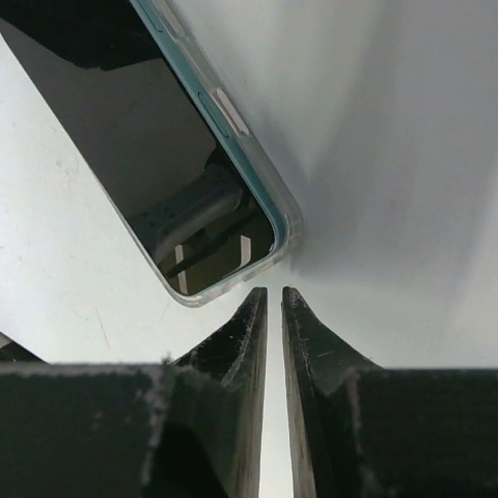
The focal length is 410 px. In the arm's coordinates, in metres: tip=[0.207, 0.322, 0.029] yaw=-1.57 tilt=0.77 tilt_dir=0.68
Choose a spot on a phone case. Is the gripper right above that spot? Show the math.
Phone case: at (289, 224)
Going straight down, the gripper lands at: (291, 285)
Offset right in the picture ≈ 0.003 m
Offset up in the picture ≈ 0.026 m
Picture right, in the arm's axes = (cos(yaw), sin(yaw)) = (cos(-1.57), sin(-1.57)) = (0.001, -1.000)
Picture up, in the arm's axes = (-sin(yaw), cos(yaw)) = (1.000, 0.001)
Move = offset right · picture right + offset up · picture up = 0.003 · (0.001, -1.000) + 0.026 · (1.000, 0.001) = (0.026, -0.003) m
Target = tip + move = (0.207, 0.322) + (0.026, -0.003) = (0.233, 0.319) m
Length of the move = √(0.026² + (-0.003)²) = 0.026 m
Lined up (within 0.02 m)? 0.026 ≥ 0.02, so no
